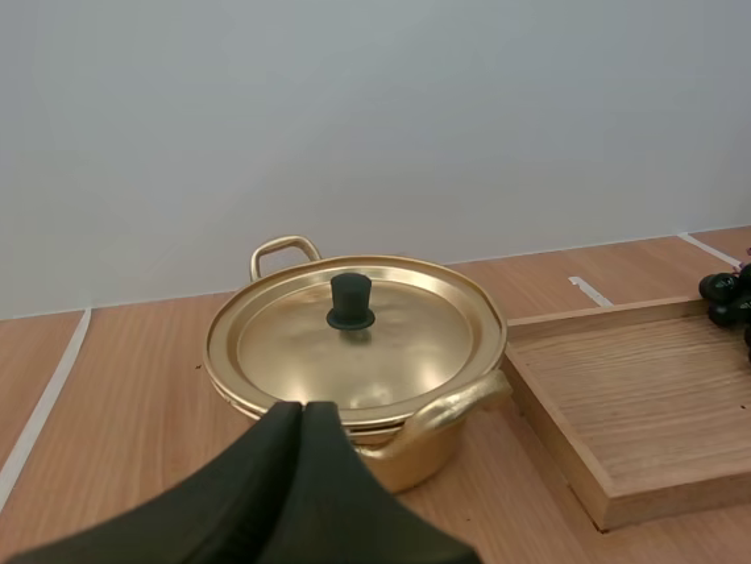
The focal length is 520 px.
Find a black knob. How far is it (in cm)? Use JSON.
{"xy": [351, 301], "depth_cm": 27.9}
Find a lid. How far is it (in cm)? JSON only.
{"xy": [356, 344], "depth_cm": 27.4}
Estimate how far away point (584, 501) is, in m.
0.266
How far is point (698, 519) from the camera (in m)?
0.257
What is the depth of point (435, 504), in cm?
27.3
